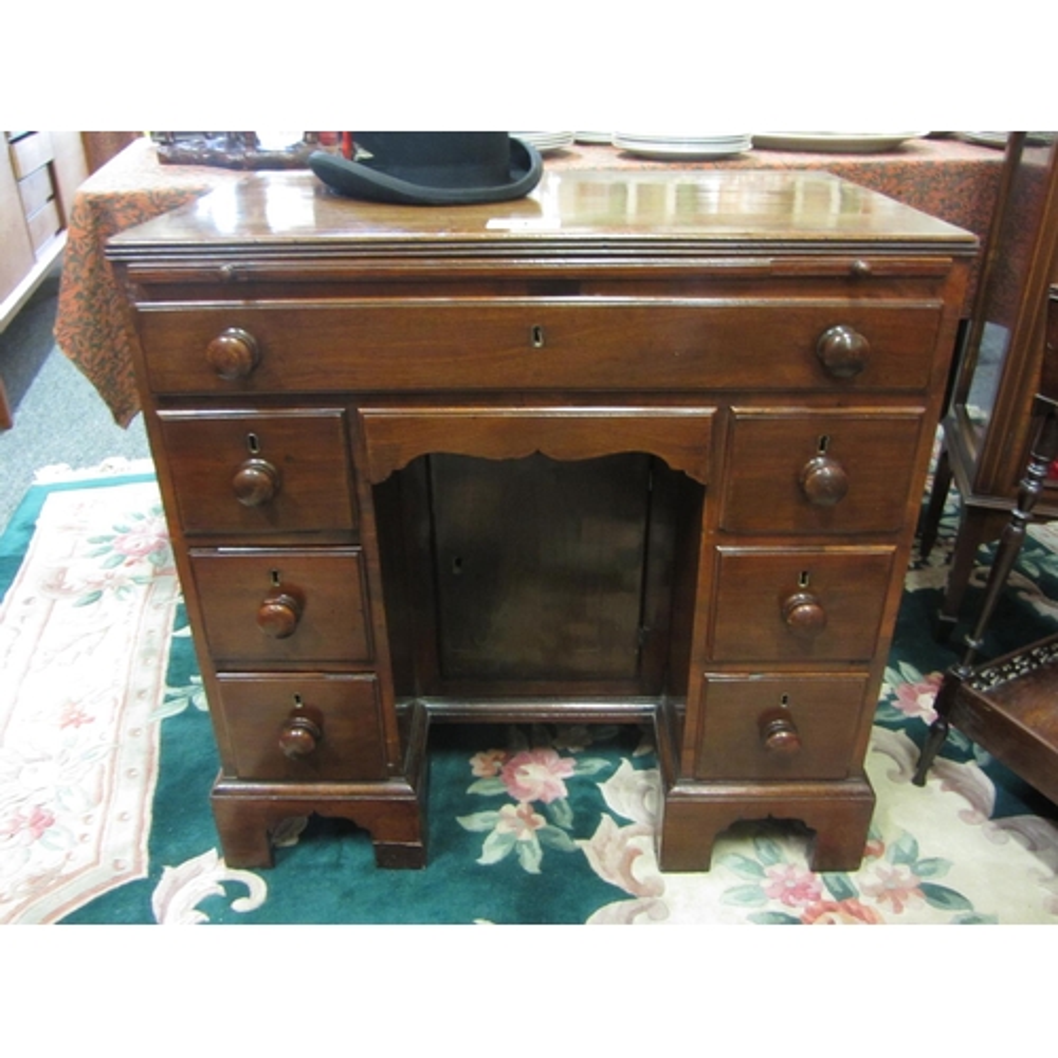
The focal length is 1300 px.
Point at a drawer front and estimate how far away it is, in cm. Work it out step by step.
Location: (532, 345)
Edge pixels: (144, 352), (932, 345)
Apparent size = sqrt((932 - 144)**2 + (352 - 345)**2) = 788 px
Actual size ~ 78.1 cm
Depth = focal length * actual size / apparent size = 1300 * 78.1 / 788 = 128.8 cm
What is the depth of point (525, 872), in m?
1.566
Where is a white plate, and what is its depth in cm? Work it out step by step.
Location: (832, 142)
Edge pixels: (754, 142), (925, 134)
Apparent size = sqrt((925 - 754)**2 + (142 - 134)**2) = 171 px
Actual size ~ 22.7 cm
Depth = focal length * actual size / apparent size = 1300 * 22.7 / 171 = 172.6 cm
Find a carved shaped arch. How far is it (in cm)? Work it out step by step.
Location: (538, 434)
Edge pixels: (365, 434), (712, 430)
Apparent size = sqrt((712 - 365)**2 + (434 - 430)**2) = 347 px
Actual size ~ 35.5 cm
Depth = focal length * actual size / apparent size = 1300 * 35.5 / 347 = 133.0 cm
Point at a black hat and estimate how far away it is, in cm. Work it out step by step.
Location: (432, 168)
Edge pixels: (312, 168), (542, 168)
Apparent size = 542 - 312 = 230 px
Actual size ~ 25.2 cm
Depth = focal length * actual size / apparent size = 1300 * 25.2 / 230 = 142.4 cm
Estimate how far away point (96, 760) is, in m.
1.747
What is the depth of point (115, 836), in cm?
162.0
